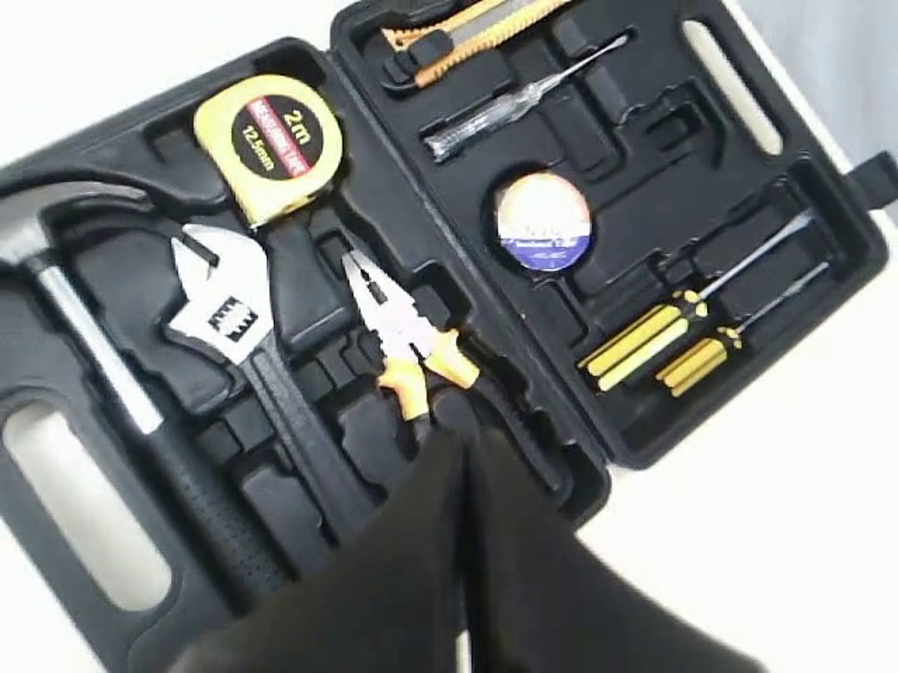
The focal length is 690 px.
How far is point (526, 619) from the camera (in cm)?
6.2
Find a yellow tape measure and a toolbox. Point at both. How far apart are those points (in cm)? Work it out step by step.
Yellow tape measure: at (272, 136), depth ≈ 31.8 cm
Toolbox: at (691, 178), depth ≈ 38.1 cm
Offset across the image ≈ 21.3 cm
Depth offset = 38.1 - 31.8 = 6.3 cm
Total distance = √(offset across the image² + depth offset²) = √(21.3² + 6.3²) = 22.2 cm
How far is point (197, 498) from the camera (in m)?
0.29
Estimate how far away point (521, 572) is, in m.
0.07
